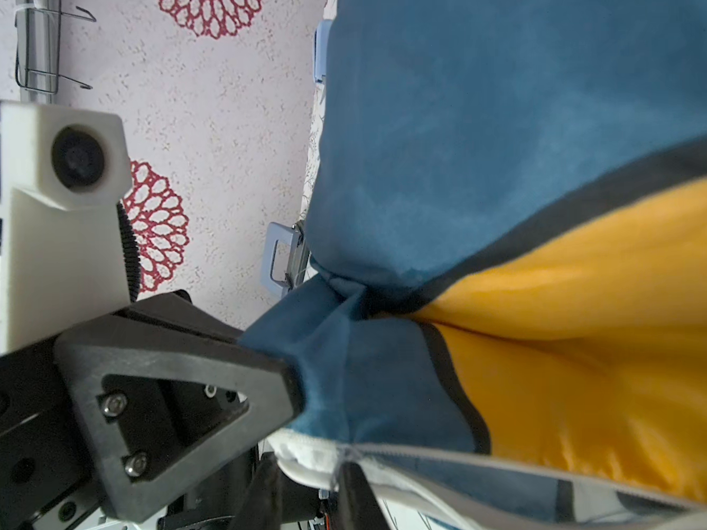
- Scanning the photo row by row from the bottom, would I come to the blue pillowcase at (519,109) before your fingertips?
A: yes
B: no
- B
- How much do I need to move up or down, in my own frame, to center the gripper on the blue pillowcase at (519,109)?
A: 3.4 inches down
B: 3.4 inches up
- B
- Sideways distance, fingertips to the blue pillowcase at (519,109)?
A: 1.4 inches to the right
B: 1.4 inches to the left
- A
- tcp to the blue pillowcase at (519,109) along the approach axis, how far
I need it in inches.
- 0.2 inches.
